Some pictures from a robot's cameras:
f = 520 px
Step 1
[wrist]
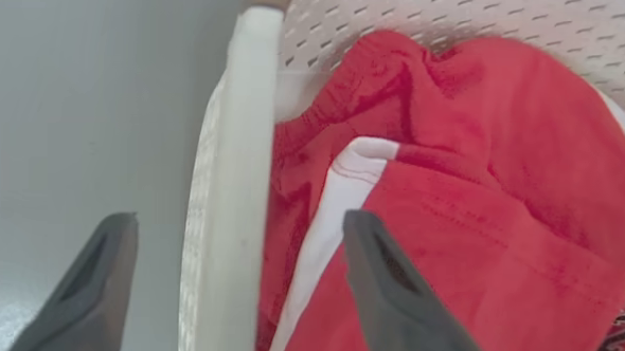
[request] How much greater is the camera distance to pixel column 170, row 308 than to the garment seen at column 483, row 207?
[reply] 3.4 cm.
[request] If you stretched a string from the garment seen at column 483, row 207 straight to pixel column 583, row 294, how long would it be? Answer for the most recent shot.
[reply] 6.0 cm.
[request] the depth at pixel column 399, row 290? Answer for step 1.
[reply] 8.3 cm.
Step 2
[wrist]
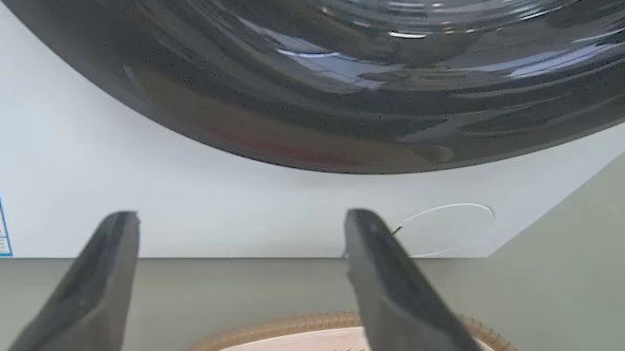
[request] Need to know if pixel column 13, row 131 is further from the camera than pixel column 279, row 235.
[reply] No.
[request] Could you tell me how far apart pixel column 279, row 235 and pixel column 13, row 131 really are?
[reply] 24.2 cm.
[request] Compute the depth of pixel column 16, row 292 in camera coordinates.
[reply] 40.8 cm.
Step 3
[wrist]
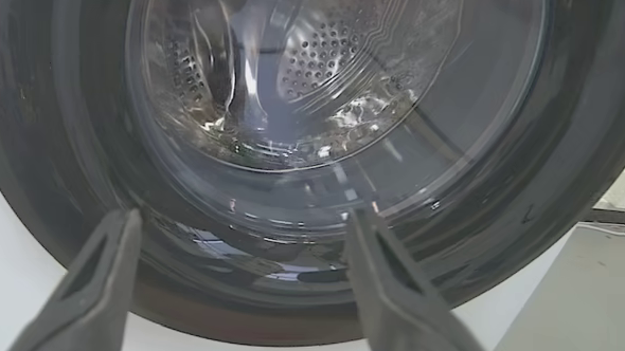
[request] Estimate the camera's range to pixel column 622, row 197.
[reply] 112.4 cm.
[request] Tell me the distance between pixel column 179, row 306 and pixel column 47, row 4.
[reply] 24.2 cm.
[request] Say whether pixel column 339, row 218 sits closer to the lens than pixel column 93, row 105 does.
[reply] No.
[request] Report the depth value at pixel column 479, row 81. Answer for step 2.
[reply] 29.9 cm.
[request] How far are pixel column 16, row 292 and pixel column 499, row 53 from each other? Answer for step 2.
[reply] 40.8 cm.
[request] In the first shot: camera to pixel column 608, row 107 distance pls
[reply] 24.2 cm.
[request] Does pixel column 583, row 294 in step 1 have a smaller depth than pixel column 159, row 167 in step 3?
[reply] Yes.
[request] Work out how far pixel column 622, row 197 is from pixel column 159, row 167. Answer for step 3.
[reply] 106.7 cm.
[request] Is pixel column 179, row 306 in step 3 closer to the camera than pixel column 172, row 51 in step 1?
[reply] No.
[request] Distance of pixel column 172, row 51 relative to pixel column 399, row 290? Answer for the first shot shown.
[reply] 18.8 cm.
